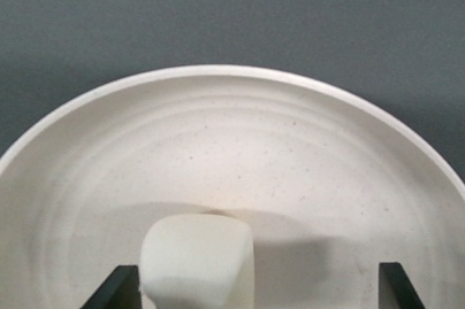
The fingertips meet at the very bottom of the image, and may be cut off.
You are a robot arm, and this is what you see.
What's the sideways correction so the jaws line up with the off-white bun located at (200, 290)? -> About 18 mm left.
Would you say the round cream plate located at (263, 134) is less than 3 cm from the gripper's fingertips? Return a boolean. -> false
